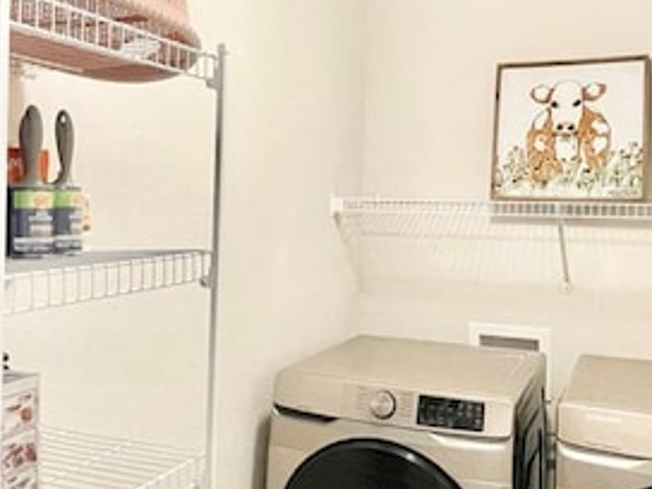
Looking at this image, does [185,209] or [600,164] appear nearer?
[185,209]

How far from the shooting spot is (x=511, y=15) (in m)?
2.53

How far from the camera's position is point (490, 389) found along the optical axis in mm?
1862

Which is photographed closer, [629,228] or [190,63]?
[190,63]

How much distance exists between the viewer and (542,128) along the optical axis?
2.45 m

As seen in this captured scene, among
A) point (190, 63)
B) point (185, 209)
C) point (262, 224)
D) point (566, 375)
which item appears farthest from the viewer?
point (566, 375)

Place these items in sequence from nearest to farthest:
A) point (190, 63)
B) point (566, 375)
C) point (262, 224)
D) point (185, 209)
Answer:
point (190, 63), point (185, 209), point (262, 224), point (566, 375)

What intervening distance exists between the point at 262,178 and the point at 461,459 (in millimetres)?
898

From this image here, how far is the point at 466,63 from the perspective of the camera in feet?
8.53

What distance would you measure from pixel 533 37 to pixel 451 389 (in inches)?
52.1

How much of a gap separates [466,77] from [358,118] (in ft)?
1.38

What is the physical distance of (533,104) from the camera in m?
2.47

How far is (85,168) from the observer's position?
4.58 ft

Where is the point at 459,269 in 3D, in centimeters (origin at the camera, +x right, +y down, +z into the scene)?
(48, 8, 262)

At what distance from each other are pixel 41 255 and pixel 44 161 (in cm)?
15

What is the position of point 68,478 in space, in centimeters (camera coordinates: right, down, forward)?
(-45, 40, 129)

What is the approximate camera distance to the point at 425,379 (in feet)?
6.40

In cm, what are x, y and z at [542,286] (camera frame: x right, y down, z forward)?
(74, 14, 251)

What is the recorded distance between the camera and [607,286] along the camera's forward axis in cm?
243

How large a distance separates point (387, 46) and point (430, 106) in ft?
0.96

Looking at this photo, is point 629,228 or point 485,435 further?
point 629,228

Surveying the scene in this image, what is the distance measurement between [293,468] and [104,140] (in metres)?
1.02

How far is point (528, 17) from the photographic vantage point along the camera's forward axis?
2.50 meters
